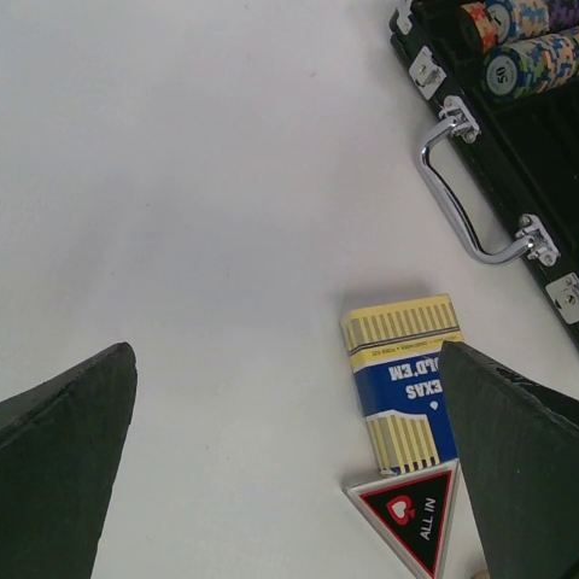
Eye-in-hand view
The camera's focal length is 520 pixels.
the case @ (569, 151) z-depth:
39.2 centimetres
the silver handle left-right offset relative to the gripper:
15.8 centimetres right
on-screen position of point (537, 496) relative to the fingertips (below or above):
below
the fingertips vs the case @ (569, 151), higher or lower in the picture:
lower
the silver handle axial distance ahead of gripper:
15.4 centimetres
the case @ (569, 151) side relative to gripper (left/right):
right
